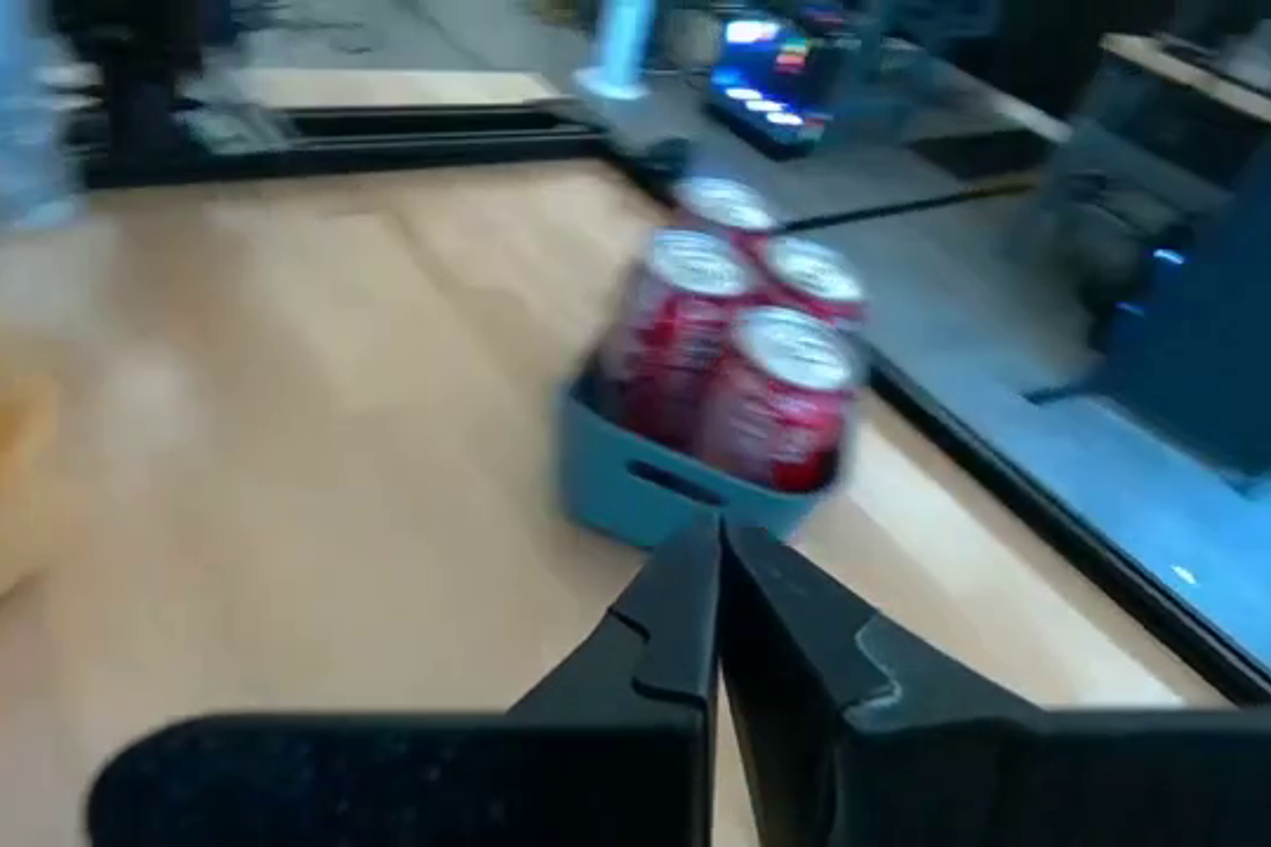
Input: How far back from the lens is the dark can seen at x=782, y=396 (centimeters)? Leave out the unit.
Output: 32.0
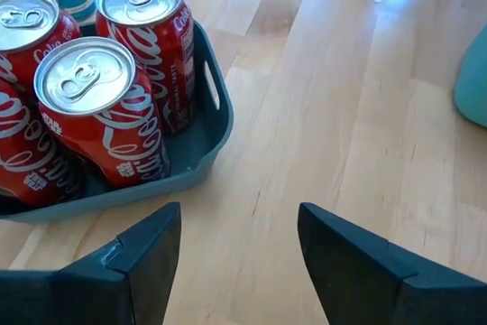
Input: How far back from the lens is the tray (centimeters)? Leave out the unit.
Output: 27.3
